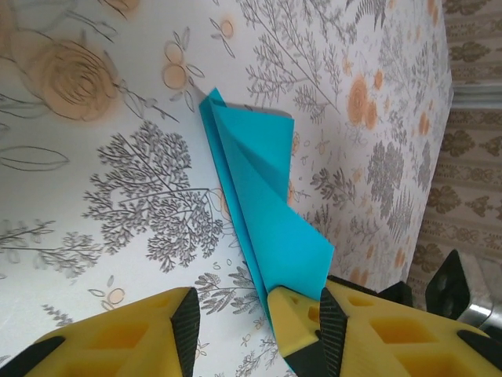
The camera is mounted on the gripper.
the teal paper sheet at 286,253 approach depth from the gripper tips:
7 cm
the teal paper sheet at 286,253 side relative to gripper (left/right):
right
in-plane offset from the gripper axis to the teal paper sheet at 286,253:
right 2 cm, down 4 cm
